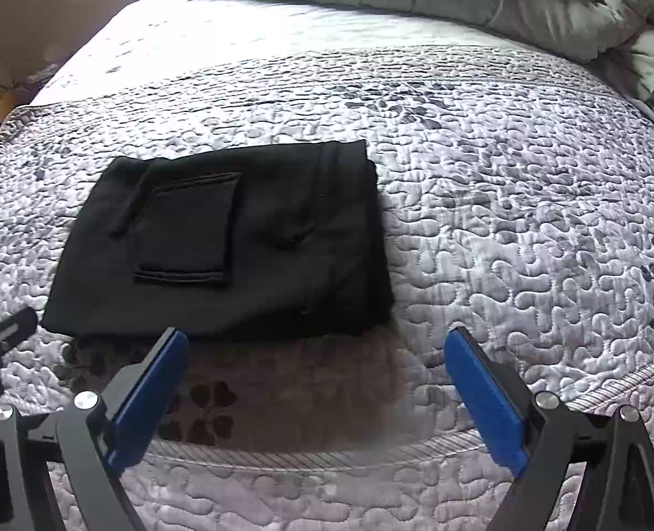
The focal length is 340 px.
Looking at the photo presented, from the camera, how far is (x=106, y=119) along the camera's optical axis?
18.93 inches

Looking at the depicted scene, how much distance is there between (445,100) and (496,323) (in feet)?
1.125

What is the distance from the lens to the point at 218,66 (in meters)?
0.558

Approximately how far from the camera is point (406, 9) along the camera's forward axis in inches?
26.98

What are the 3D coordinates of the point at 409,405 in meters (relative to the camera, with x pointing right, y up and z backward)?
(0.063, -0.107, -0.236)

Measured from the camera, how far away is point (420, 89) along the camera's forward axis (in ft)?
1.492

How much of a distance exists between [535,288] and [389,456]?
19.5 centimetres

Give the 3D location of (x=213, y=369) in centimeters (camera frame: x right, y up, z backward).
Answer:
(-8.9, -8.3, -24.8)

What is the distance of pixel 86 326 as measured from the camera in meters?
0.209

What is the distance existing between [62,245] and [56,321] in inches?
6.87

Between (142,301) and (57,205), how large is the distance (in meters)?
0.311

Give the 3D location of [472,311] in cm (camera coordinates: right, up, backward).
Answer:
(12.3, -4.0, -26.5)

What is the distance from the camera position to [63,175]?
15.75 inches

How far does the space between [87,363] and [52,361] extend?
56 millimetres

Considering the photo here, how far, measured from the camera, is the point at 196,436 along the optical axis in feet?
0.727

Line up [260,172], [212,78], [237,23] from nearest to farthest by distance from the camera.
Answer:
1. [260,172]
2. [212,78]
3. [237,23]

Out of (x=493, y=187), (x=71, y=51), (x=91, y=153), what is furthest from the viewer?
(x=71, y=51)

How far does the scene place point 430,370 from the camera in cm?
24.9

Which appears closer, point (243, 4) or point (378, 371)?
point (378, 371)

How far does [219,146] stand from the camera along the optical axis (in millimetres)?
400

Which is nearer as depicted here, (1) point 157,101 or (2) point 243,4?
(1) point 157,101

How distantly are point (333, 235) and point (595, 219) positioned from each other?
1.064ft

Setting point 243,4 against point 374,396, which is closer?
point 374,396
